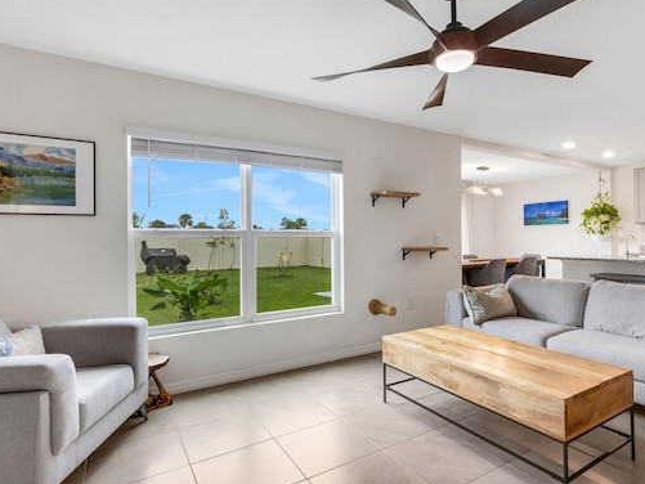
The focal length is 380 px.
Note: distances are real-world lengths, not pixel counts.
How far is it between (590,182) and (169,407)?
7.23 meters

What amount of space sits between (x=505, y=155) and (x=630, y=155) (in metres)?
2.10

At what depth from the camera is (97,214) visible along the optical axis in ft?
9.45

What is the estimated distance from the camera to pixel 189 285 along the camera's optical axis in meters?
3.31

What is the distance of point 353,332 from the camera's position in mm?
3910

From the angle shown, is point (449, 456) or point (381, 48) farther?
point (381, 48)

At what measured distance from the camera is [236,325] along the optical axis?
3.42m

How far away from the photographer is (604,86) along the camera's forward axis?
3.01 metres

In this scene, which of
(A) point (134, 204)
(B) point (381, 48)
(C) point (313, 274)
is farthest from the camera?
(C) point (313, 274)

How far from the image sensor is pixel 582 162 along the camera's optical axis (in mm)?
5910

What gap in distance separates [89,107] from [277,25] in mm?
1544

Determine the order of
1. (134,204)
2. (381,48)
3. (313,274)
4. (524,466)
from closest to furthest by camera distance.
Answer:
(524,466) → (381,48) → (134,204) → (313,274)

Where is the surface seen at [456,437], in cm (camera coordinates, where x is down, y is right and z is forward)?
(117, 81, 225)

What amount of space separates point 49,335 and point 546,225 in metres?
7.67

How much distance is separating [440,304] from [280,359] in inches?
81.6

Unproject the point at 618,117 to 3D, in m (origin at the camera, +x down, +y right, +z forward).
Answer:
(-1.32, 3.15, 3.76)

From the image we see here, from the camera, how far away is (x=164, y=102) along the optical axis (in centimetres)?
309

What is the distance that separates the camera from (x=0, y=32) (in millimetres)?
2492

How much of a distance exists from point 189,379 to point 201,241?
113 cm

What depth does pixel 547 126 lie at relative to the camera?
13.7ft

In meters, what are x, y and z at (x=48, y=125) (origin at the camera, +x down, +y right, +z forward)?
(-0.79, -1.85, 2.74)

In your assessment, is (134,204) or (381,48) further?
(134,204)
